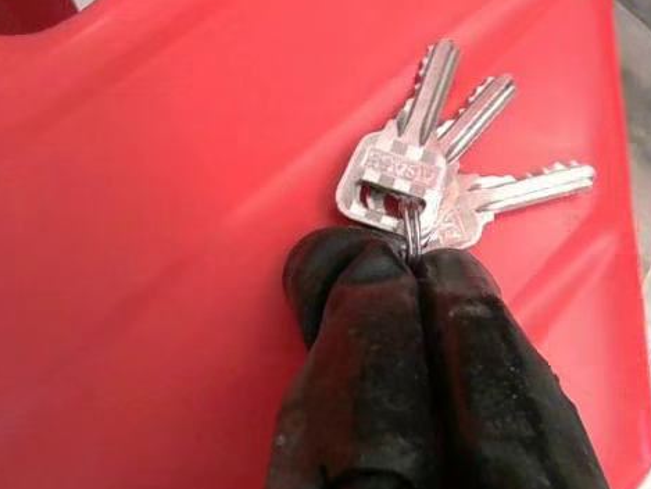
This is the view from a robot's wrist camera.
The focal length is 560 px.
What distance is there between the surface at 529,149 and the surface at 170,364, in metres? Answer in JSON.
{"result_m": 0.081}

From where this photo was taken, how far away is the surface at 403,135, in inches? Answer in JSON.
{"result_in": 4.5}

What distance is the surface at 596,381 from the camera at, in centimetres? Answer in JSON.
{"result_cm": 10.8}

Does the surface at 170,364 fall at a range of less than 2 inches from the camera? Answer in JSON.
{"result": false}

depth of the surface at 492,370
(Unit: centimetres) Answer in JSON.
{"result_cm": 5.9}

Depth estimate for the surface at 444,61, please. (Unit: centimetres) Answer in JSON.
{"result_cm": 12.2}

